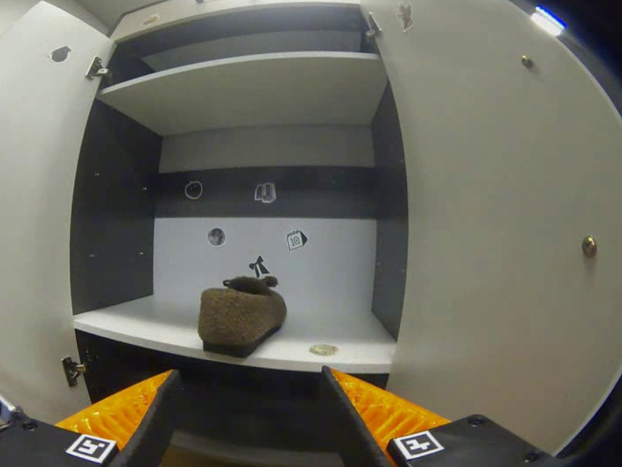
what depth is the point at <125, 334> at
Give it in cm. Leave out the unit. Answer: 30.3
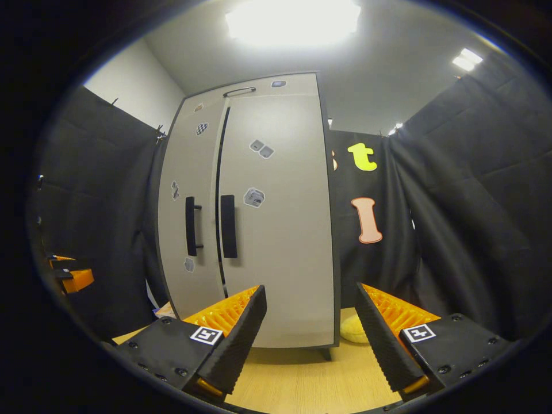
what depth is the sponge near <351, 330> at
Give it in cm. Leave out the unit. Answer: 45.7
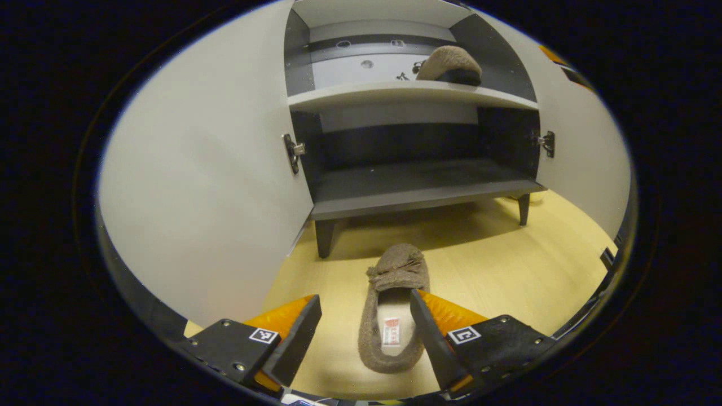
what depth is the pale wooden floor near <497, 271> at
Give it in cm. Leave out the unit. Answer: 23.5
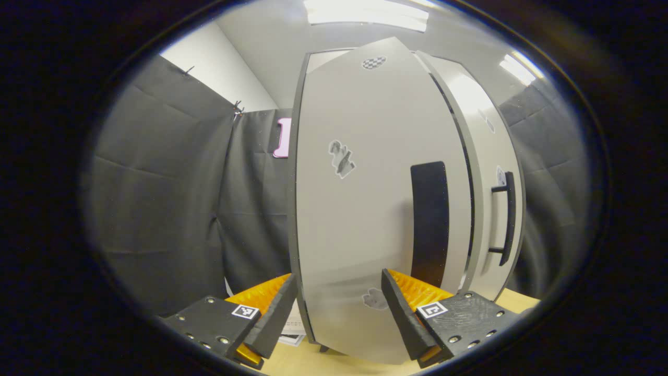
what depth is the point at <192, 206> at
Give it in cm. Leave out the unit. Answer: 60.7
